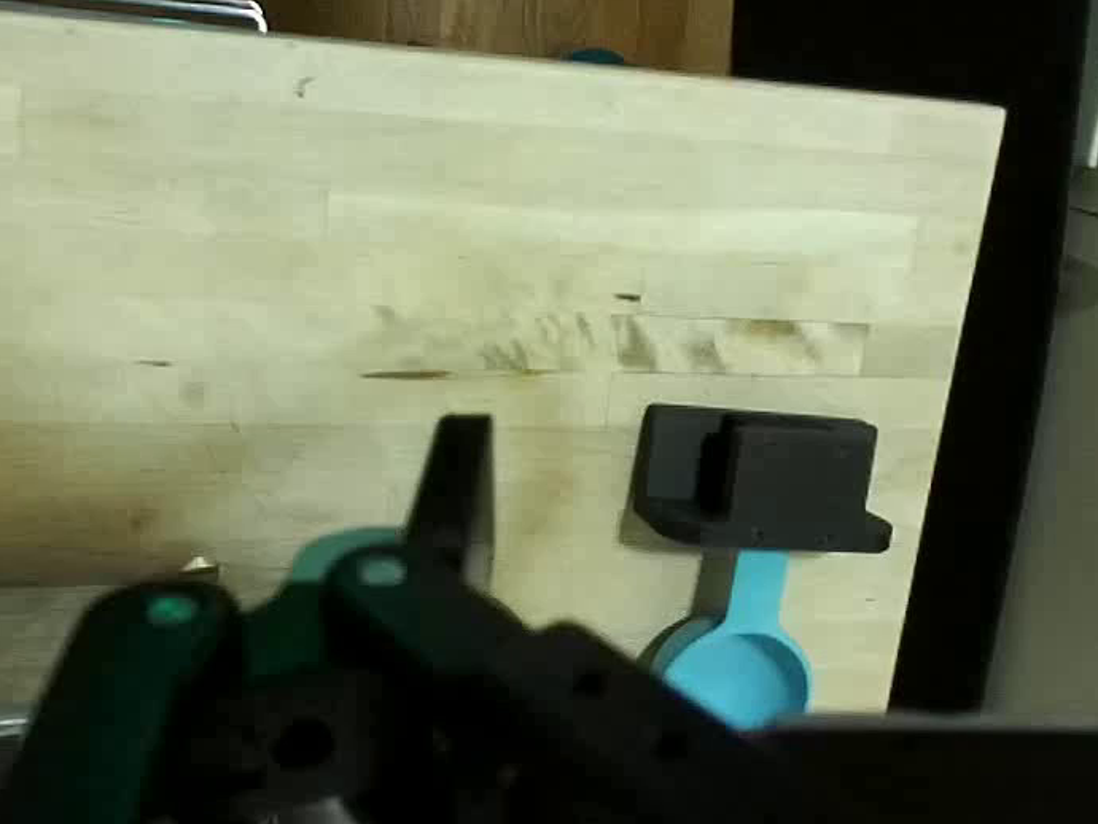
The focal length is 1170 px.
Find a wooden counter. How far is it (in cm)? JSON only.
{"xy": [112, 282], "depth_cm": 40.0}
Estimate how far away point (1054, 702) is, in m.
1.012
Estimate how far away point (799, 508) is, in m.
0.457
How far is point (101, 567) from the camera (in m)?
0.429
